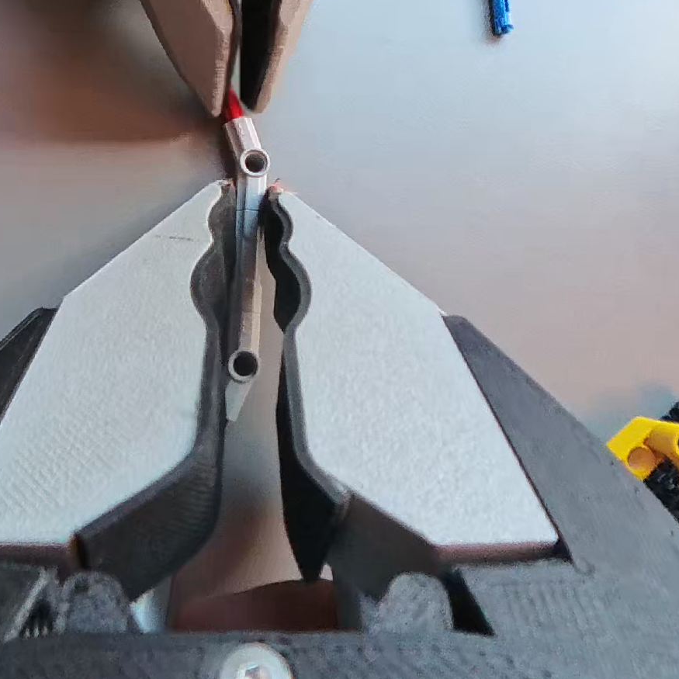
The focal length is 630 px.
Tell me the distance between the spot at pixel (525, 349) and the spot at pixel (604, 125). In cm, please. A rough figure will do.
7 cm or so.
Tell me the distance between the spot at pixel (350, 611) and the spot at pixel (640, 607). In cm, please. A rough figure will do.
7 cm or so.
Tell me the distance between the spot at pixel (294, 441) and the spot at pixel (100, 40). In cm, please. A rough figure will do.
12 cm or so.
For the spot at pixel (350, 611) and the spot at pixel (294, 441), which is farther from the camera?
The spot at pixel (350, 611) sits farther back.
Of the spot at pixel (30, 427) and the spot at pixel (525, 349), which one is farther from the camera?
The spot at pixel (525, 349).
Less than 3.6 cm from the camera: is that where the spot at pixel (640, 607) is? Return a boolean.
false
Judging by depth only, is the spot at pixel (100, 40) nearer to the viewer than the spot at pixel (604, 125)? Return a boolean.
true
